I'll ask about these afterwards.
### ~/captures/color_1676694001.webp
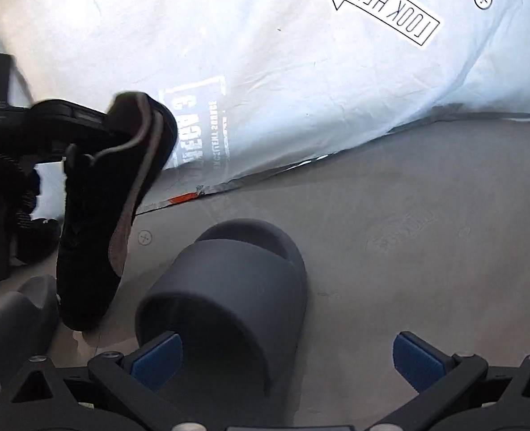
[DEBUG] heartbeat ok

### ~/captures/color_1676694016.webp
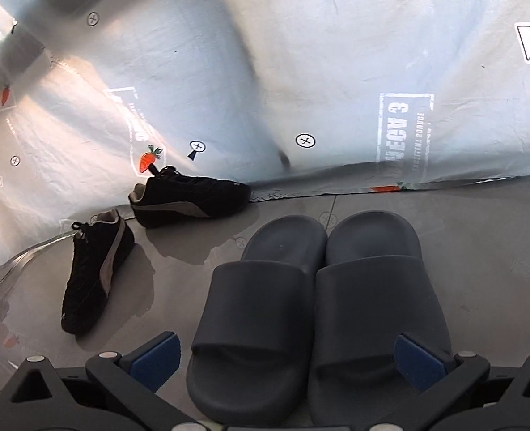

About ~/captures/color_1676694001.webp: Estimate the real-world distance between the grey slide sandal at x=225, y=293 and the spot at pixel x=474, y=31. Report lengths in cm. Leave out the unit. 39.8
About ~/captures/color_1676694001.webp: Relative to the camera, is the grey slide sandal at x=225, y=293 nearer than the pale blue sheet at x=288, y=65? yes
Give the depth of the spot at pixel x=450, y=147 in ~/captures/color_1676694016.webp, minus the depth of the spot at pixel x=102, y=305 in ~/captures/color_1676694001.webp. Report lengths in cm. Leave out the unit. 13.9
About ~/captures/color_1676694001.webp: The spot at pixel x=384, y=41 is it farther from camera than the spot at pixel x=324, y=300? yes
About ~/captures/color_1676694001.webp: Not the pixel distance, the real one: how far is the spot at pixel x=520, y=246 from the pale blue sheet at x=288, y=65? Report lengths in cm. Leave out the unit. 30.3
